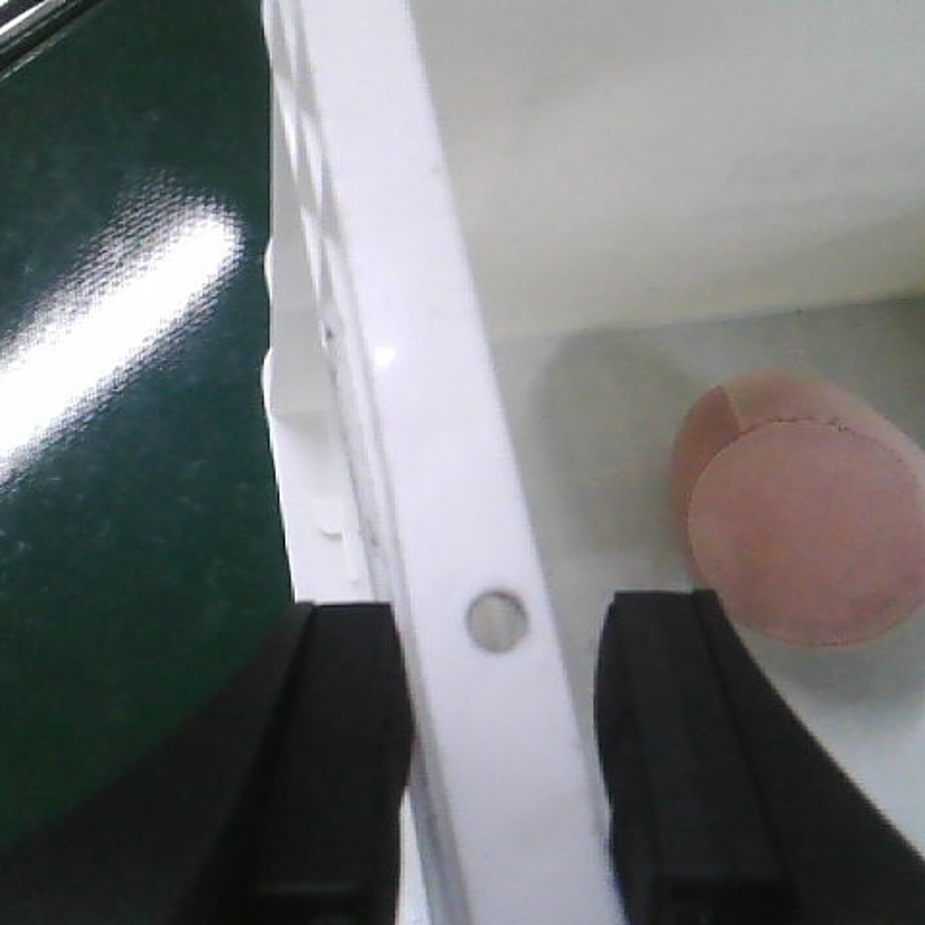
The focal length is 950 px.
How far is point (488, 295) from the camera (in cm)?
30.8
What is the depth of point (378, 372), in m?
0.10
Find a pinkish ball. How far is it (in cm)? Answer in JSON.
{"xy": [810, 505], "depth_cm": 29.7}
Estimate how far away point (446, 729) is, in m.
0.09
